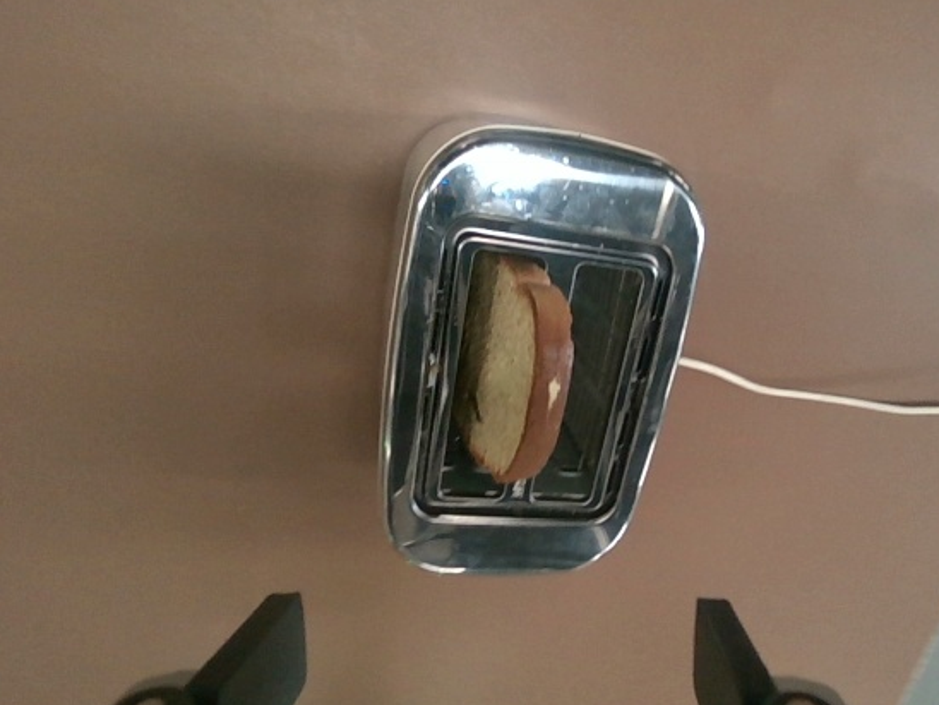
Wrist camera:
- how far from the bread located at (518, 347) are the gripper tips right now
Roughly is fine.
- It's 6 in.
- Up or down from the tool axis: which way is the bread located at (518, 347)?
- It's up in the gripper's frame.
